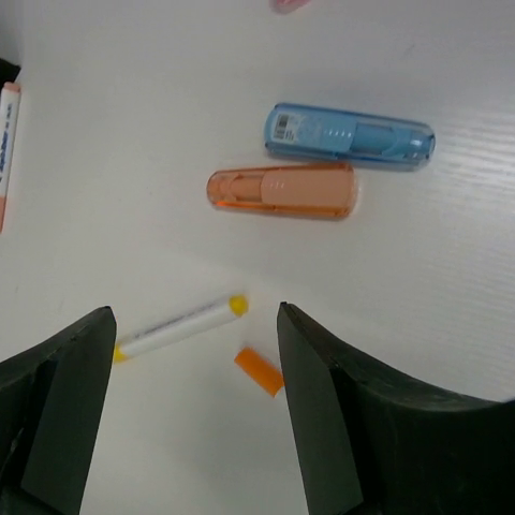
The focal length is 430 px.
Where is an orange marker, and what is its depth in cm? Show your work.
Pixel: (283, 191)
Opposite edges: (206, 191), (356, 191)
Apparent size = 356 - 206 = 150 px
True size ~ 8.6 cm
Depth = focal length * true size / apparent size = 430 * 8.6 / 150 = 24.7 cm
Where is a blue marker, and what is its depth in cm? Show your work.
Pixel: (350, 136)
Opposite edges: (264, 127), (433, 147)
Apparent size = sqrt((433 - 264)**2 + (147 - 127)**2) = 170 px
True size ~ 8.5 cm
Depth = focal length * true size / apparent size = 430 * 8.5 / 170 = 21.5 cm
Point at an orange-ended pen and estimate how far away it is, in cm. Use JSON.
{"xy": [259, 371], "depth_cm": 23.5}
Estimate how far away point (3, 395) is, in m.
0.075
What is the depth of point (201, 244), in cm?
26.4
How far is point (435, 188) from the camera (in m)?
0.205
